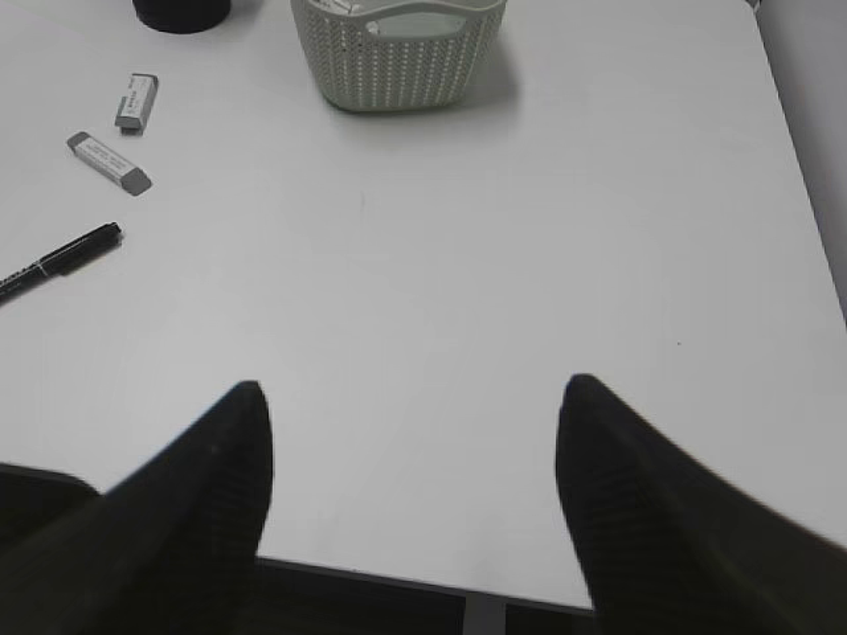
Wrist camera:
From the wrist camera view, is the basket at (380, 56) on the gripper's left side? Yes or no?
yes
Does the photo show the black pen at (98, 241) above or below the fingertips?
above
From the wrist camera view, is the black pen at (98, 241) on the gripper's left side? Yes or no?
yes
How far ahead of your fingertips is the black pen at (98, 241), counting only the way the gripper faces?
279 mm
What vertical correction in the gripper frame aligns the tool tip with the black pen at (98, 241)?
down: 62 mm
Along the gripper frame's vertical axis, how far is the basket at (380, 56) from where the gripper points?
up: 37 mm
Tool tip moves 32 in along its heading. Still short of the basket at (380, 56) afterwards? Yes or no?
no
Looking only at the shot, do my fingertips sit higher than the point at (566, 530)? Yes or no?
yes
